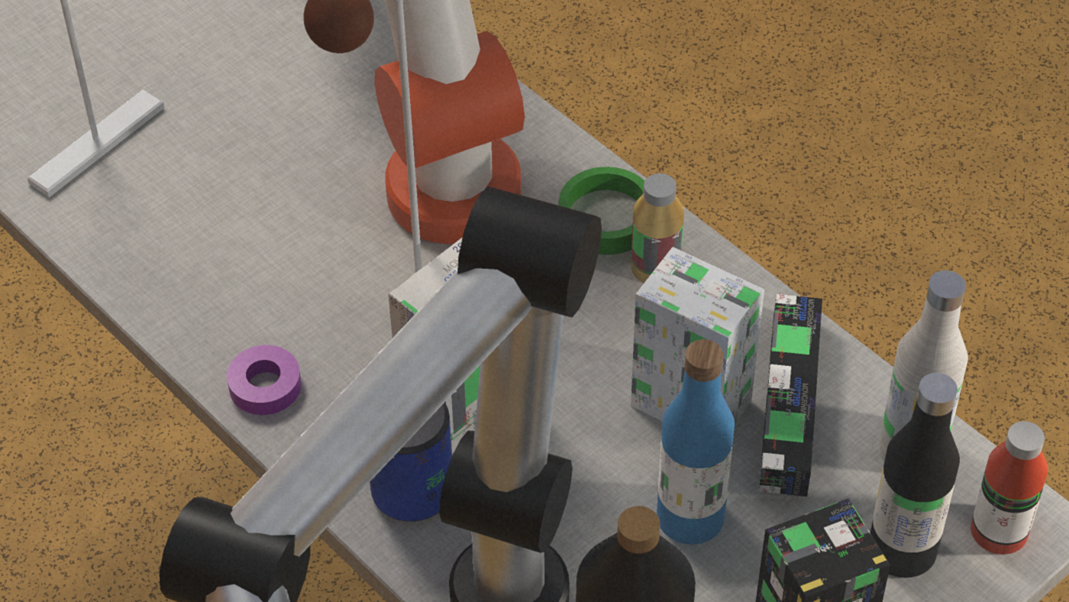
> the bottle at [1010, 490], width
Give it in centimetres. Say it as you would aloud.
Five centimetres.
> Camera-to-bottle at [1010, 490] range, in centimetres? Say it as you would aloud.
One hundred eighty-two centimetres.
